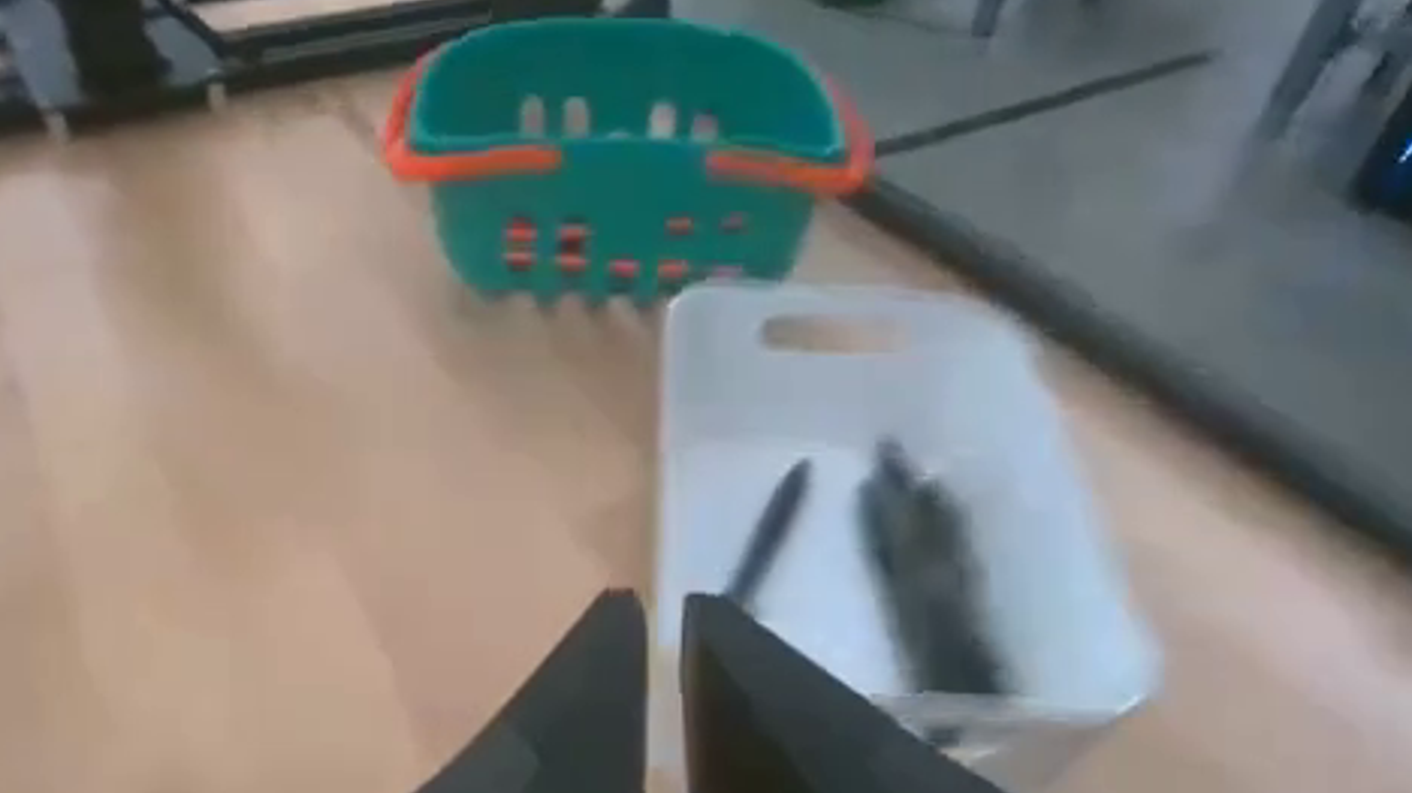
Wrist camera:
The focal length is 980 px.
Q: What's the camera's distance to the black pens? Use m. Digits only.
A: 0.391
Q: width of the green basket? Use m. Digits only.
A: 0.239
